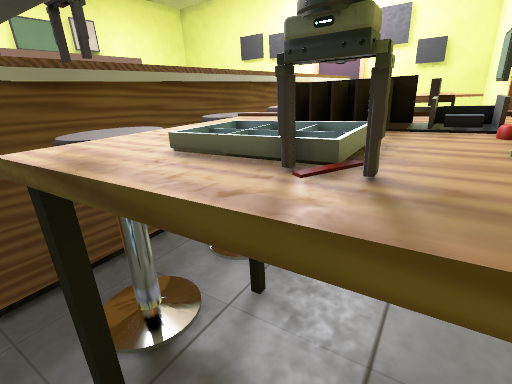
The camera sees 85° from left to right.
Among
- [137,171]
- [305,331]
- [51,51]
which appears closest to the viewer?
[137,171]

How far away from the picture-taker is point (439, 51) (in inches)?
197.94

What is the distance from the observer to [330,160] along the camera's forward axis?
1.081 feet

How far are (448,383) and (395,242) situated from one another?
1050 mm

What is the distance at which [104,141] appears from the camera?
63.4 cm

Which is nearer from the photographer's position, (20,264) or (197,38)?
(20,264)

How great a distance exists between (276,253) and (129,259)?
1.055 m

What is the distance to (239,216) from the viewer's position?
0.221 metres

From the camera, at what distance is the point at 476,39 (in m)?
4.768

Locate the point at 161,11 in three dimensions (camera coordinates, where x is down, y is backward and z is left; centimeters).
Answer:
(-477.7, -741.9, 250.1)

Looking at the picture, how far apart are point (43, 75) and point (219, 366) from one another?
1.360 meters

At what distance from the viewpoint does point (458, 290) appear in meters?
0.149

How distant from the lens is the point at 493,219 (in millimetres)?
186

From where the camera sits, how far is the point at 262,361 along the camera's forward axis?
0.981m

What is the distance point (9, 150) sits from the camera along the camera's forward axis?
45.66 inches

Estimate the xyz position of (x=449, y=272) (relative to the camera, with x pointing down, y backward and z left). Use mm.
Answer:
(43, -149, -103)

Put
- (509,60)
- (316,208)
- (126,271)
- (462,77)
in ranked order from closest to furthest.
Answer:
1. (316,208)
2. (126,271)
3. (509,60)
4. (462,77)

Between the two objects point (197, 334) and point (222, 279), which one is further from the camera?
point (222, 279)

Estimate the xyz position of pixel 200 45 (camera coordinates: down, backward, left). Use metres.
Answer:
(-4.114, -7.873, 1.559)

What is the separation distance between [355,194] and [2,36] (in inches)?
277.28

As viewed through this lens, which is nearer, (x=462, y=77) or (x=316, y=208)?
(x=316, y=208)

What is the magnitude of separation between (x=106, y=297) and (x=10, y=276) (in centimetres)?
39.9

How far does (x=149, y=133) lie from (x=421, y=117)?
2.409ft
